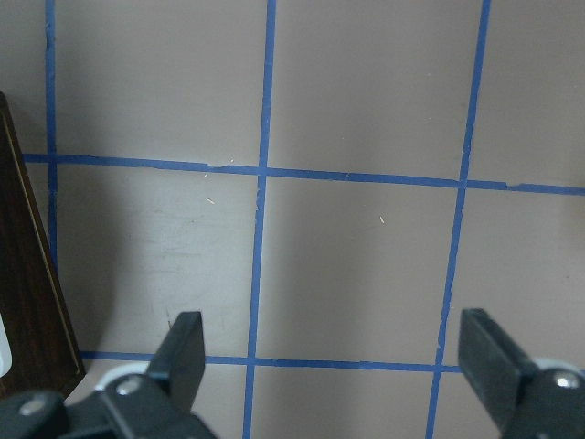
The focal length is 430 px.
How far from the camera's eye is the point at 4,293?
407mm

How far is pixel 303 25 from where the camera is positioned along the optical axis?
47.2cm

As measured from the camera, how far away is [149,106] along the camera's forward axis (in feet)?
1.565

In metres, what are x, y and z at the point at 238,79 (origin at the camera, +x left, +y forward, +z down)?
(0.069, 0.477, -0.155)

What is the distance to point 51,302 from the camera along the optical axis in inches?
18.82

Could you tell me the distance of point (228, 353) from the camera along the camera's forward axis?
0.527 metres

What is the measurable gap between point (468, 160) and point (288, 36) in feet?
0.828

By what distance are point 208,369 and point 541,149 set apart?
1.584 feet

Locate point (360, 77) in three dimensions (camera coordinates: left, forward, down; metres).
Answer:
(-0.069, 0.484, -0.159)

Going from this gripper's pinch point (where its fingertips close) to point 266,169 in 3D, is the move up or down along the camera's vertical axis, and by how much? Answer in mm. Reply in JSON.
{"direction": "up", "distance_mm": 95}

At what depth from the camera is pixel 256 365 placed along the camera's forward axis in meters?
0.531

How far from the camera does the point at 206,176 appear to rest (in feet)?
1.614

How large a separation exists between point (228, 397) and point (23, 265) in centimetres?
28.0

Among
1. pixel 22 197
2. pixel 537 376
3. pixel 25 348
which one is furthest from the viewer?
pixel 22 197

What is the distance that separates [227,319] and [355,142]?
0.261 m

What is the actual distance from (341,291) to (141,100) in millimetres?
320

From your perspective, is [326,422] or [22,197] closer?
[22,197]

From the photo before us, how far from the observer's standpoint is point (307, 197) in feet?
1.648

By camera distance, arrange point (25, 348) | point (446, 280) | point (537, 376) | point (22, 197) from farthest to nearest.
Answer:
point (446, 280) → point (22, 197) → point (25, 348) → point (537, 376)

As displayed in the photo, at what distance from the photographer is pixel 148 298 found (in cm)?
51.1

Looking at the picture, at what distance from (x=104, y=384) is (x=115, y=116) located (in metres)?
0.321

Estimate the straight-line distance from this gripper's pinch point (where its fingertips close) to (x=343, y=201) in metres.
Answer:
0.353

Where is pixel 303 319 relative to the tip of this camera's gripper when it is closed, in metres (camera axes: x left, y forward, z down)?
(0.007, 0.366, 0.086)

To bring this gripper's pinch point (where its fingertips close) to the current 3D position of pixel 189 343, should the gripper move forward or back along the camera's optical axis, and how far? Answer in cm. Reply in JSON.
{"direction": "back", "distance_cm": 3.2}

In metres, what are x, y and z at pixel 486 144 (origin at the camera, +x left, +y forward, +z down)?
(-0.220, 0.504, -0.086)

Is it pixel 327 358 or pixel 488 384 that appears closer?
pixel 488 384
